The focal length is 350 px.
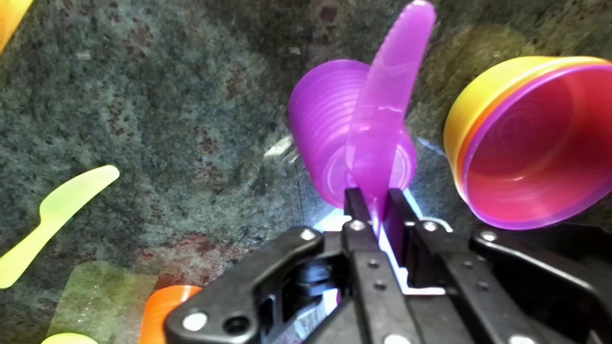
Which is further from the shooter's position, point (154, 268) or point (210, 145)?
point (154, 268)

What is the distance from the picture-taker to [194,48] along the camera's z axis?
0.222m

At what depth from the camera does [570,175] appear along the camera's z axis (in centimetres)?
26.3

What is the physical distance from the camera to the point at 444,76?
25.1 centimetres

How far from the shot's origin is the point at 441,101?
0.857 feet

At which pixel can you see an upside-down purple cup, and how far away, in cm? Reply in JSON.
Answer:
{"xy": [320, 110], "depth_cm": 19.8}

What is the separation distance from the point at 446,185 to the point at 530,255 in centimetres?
20.6

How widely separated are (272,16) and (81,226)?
230 millimetres

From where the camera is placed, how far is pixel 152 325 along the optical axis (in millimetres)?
313

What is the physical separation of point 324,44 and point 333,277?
16.1cm

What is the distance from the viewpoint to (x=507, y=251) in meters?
0.111

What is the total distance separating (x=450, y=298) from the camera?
3.60 inches

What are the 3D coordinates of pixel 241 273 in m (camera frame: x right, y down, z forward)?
(-0.019, 0.028, 0.100)

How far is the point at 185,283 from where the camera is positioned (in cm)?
34.1

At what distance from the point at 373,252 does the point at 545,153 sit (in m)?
0.242

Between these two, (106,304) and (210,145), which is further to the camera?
(106,304)

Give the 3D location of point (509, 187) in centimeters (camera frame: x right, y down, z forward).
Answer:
(16.0, 1.1, 27.9)

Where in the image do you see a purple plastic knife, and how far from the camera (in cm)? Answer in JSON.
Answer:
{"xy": [391, 91], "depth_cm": 13.8}
